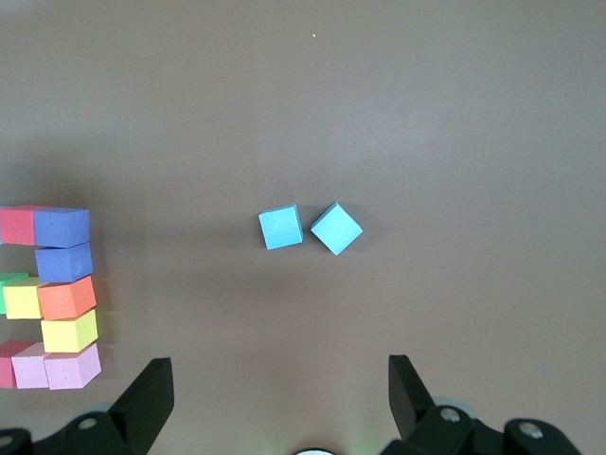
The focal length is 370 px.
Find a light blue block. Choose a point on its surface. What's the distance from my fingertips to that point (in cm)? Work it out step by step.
Where the fingertips would meet: at (281, 362), depth ~ 16.4 cm
Light blue block: at (335, 227), depth ~ 59.9 cm
Ahead = object depth - fingertip depth = 59.9 - 16.4 = 43.5 cm
Right of the fingertips ~ 6.0 cm
Down from the fingertips ~ -6.1 cm
Total distance = sqrt(ahead**2 + right**2 + down**2) = sqrt(43.5**2 + 6.0**2 + (-6.1)**2) = 44.3 cm
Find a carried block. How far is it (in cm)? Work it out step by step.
Pixel: (68, 370)
Opposite edges: (70, 354), (78, 388)
Size in pixels = sqrt((78 - 70)**2 + (388 - 354)**2) = 35 px
Real size ~ 6.6 cm
Depth = focal length * real size / size in pixels = 370 * 6.6 / 35 = 69.8 cm
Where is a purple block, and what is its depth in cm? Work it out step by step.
Pixel: (28, 362)
Opposite edges: (29, 347), (29, 388)
Size in pixels = 388 - 347 = 41 px
Real size ~ 7.2 cm
Depth = focal length * real size / size in pixels = 370 * 7.2 / 41 = 65.0 cm
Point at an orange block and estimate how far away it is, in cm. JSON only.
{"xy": [68, 300], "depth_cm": 64.0}
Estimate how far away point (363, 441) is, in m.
0.719
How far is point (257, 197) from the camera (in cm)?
65.1
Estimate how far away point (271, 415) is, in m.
0.722
